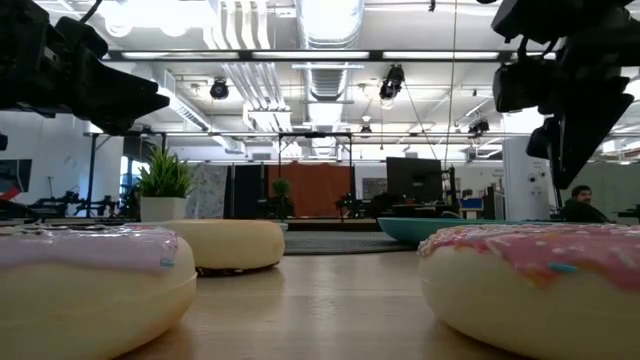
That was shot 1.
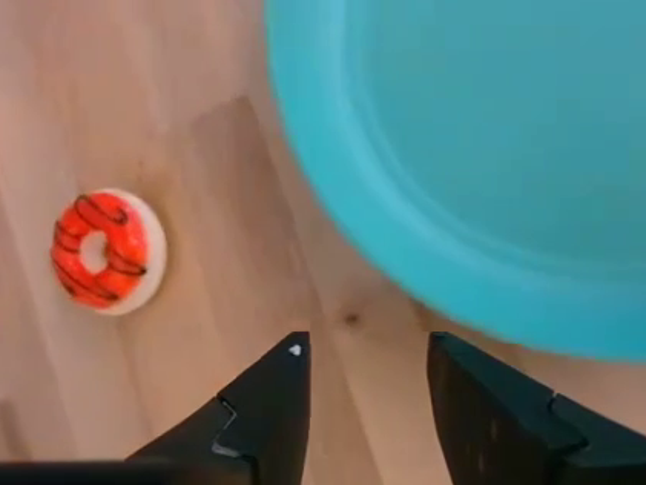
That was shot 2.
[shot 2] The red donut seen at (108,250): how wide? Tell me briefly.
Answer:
4.7 cm, roughly.
